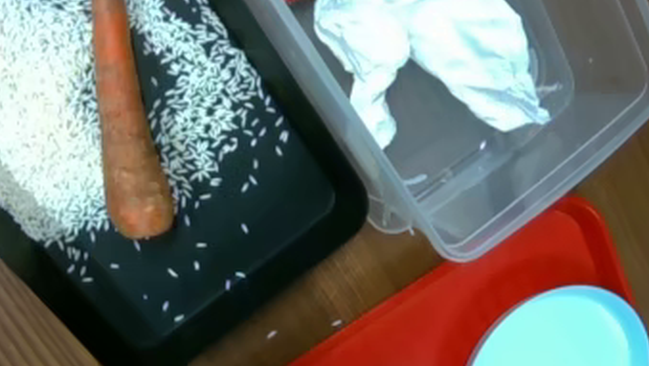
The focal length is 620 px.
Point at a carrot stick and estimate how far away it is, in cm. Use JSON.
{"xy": [138, 200], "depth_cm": 34.2}
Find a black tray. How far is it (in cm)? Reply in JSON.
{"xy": [301, 213], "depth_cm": 41.4}
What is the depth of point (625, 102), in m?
0.38
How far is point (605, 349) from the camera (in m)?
0.53
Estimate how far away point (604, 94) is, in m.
0.41
